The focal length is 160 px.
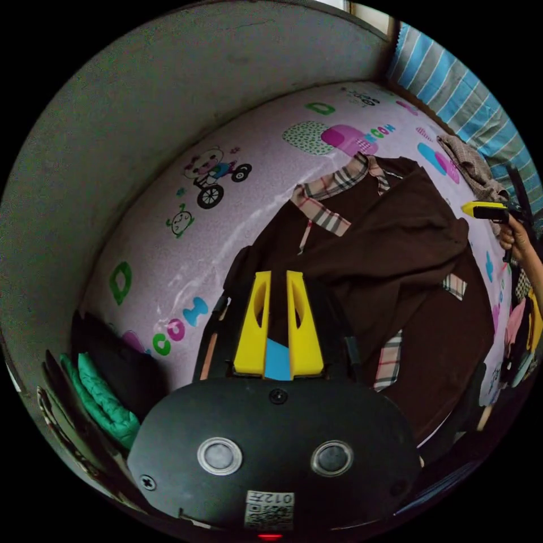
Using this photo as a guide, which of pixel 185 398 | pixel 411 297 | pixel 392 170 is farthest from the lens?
pixel 392 170

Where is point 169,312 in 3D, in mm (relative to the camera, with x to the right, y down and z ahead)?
(-184, 66, 248)

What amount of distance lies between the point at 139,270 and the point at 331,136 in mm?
527

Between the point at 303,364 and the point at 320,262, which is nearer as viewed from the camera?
the point at 303,364

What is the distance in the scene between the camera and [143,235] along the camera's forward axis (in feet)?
0.915

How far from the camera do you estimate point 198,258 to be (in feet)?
0.843

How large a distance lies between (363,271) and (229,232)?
0.730ft

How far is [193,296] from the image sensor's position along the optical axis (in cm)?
24.8

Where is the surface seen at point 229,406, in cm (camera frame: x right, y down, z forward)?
(-1.5, 4.5, 4.2)

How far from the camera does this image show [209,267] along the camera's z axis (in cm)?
25.3

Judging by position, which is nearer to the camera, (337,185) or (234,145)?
(337,185)

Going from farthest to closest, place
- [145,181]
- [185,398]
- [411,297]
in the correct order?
[145,181]
[411,297]
[185,398]

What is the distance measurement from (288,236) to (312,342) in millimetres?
194

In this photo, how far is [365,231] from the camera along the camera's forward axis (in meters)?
0.227

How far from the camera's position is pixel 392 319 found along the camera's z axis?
0.204 m

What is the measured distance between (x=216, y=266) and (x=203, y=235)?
0.064 metres

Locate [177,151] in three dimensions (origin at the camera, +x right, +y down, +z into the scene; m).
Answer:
(-0.247, -0.319, 0.294)

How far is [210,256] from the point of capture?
0.838 ft

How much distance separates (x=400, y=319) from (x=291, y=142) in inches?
16.19

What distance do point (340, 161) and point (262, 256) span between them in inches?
10.28

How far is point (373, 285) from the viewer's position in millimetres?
218

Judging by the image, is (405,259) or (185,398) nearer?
(185,398)

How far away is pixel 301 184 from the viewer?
0.814 feet
